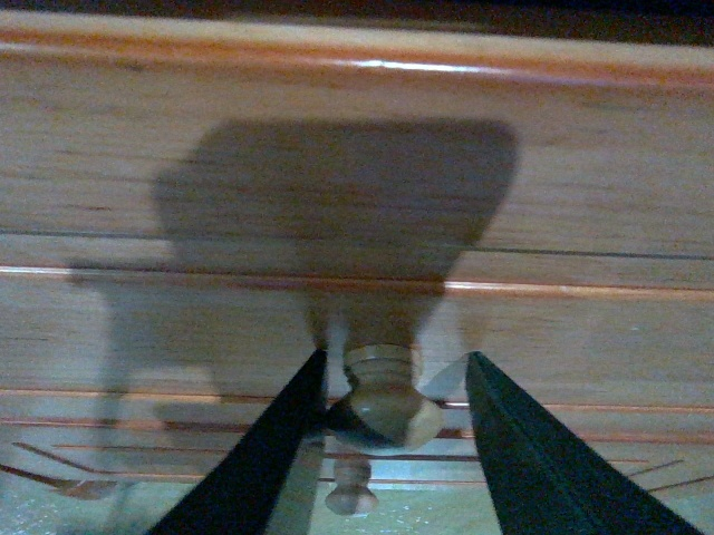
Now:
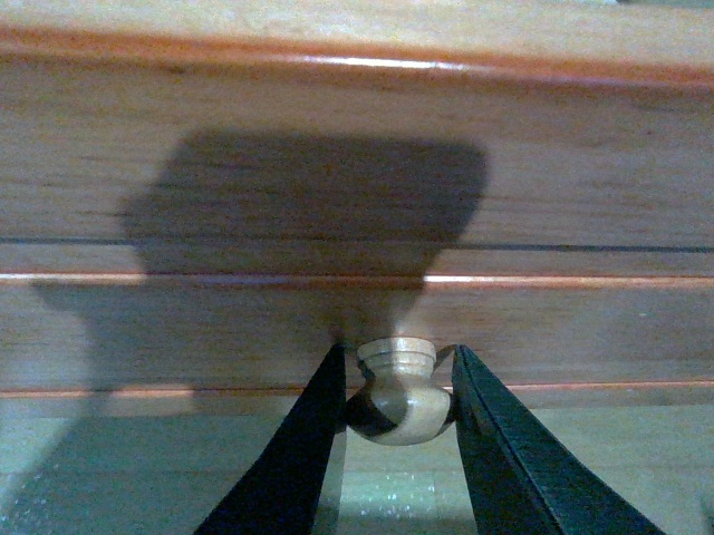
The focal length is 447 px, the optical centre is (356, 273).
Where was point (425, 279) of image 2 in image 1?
moved
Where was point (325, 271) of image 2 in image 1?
moved
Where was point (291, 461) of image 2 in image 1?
on the gripper
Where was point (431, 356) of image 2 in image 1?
moved
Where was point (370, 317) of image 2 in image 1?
moved
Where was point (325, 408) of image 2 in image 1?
on the gripper
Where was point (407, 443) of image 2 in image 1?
moved
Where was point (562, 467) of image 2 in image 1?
on the gripper
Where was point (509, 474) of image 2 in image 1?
on the gripper
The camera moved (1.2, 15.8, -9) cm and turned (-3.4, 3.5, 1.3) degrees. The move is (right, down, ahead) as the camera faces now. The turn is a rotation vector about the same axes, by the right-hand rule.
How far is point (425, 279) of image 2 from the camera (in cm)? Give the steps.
Same point in image 1: it moved, so can't triangulate
Depth ≈ 7.4 cm
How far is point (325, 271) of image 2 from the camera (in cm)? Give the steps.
Same point in image 1: it moved, so can't triangulate
Depth ≈ 7.0 cm
